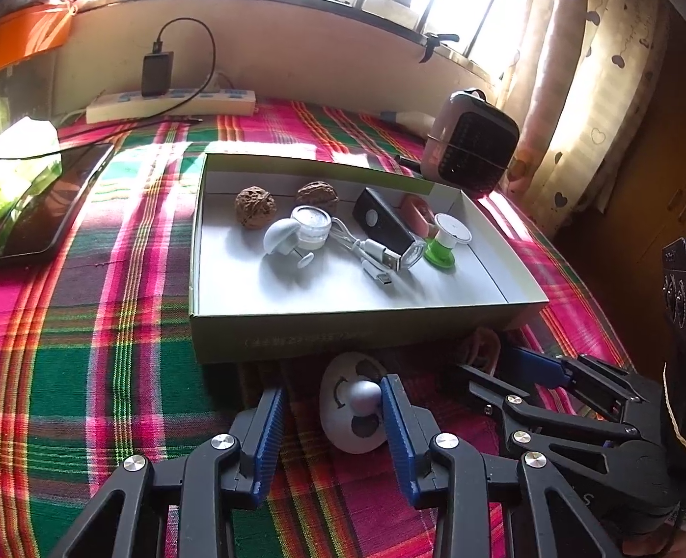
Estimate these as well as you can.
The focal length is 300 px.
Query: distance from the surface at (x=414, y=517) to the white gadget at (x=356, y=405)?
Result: They're about 6.3 centimetres apart.
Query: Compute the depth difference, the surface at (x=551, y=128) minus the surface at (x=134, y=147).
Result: Looks like 18.3 centimetres.
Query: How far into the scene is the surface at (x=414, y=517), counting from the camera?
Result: The depth is 10.1 centimetres.
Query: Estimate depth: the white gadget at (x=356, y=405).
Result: Looks like 11.3 centimetres.
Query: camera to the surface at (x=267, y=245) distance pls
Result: Roughly 17.1 centimetres.
